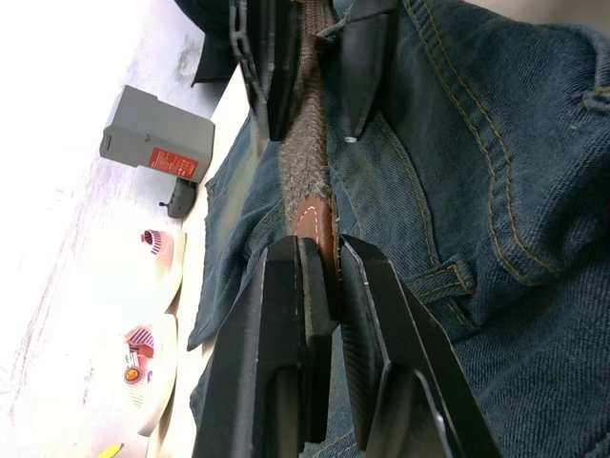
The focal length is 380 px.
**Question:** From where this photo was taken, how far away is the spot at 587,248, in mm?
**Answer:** 106 mm

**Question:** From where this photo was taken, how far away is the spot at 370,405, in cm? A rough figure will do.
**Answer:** 6 cm

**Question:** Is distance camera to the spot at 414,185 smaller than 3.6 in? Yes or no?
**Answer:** no

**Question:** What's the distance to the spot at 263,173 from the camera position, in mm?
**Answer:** 359 mm

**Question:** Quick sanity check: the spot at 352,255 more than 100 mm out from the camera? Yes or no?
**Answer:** no

